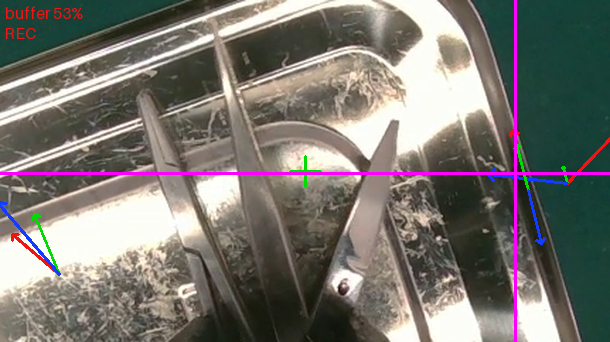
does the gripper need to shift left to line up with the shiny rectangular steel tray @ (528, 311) Nope.
